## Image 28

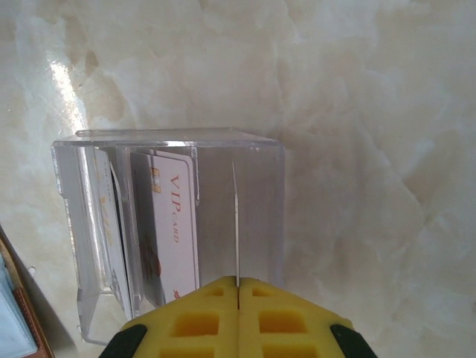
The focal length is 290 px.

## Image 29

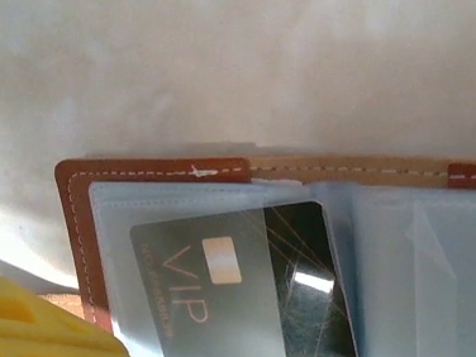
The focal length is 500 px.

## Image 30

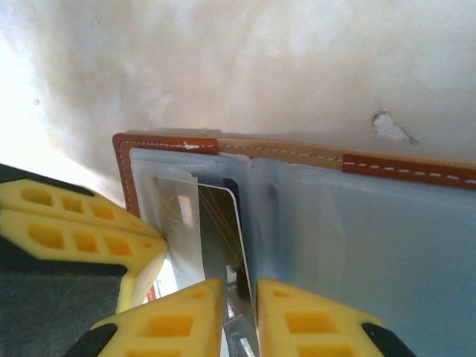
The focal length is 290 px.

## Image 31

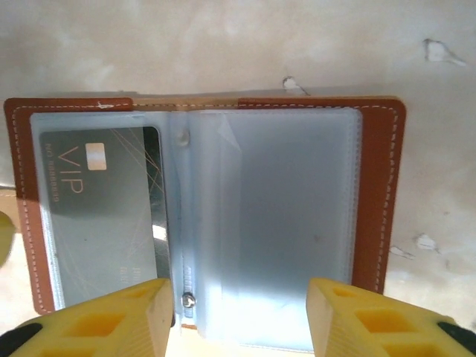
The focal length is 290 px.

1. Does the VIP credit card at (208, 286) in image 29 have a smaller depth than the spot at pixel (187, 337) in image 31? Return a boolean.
True
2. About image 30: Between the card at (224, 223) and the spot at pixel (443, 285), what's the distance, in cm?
6.2 cm.
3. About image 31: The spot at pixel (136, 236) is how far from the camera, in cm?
12.1 cm.
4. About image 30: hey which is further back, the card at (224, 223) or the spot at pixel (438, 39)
The card at (224, 223).
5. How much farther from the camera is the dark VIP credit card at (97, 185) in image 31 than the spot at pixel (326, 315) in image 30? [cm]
5.1 cm.
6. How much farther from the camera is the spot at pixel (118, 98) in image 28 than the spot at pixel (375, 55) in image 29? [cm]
6.8 cm.
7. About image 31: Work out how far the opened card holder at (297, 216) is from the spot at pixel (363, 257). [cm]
3.3 cm.
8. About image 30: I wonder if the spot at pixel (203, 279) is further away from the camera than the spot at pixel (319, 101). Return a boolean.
True
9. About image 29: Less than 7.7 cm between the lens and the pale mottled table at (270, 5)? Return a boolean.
False
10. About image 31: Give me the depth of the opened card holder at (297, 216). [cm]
10.9 cm.
